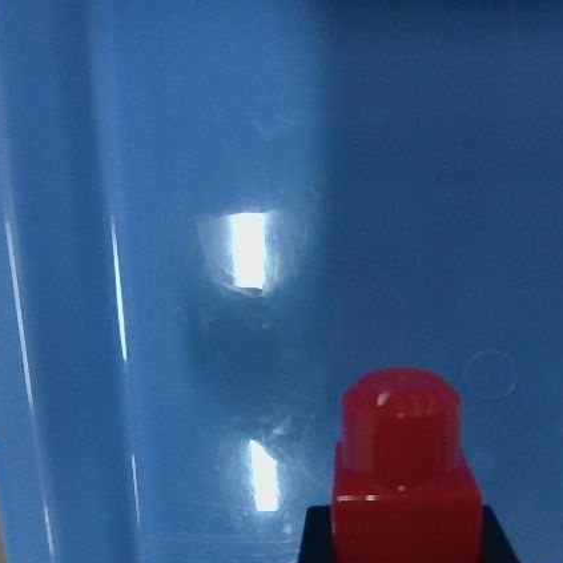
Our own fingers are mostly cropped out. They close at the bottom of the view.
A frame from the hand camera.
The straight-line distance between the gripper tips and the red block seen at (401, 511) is 4.1 centimeters.
